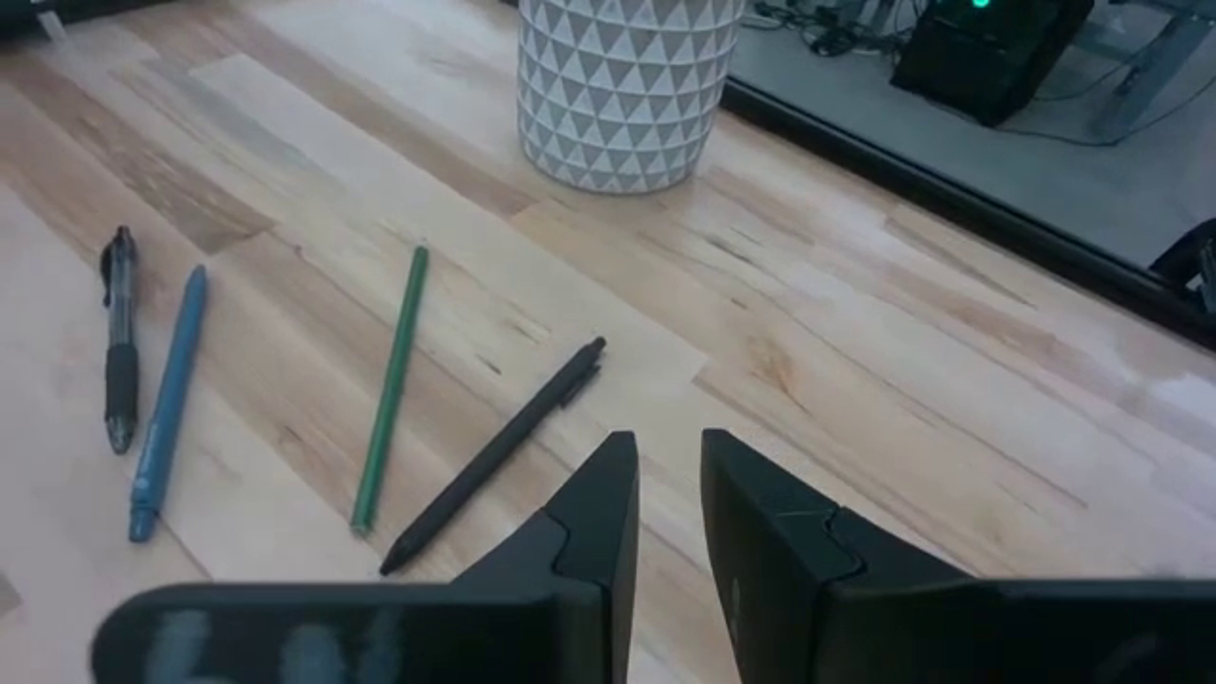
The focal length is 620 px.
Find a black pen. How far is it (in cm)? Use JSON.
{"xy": [580, 369], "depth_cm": 29.8}
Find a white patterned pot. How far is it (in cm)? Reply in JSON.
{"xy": [622, 57], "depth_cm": 33.0}
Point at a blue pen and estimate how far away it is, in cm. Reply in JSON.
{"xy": [154, 468], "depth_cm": 24.0}
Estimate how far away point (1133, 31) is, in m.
2.420
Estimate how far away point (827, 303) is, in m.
0.362
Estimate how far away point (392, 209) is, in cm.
36.7
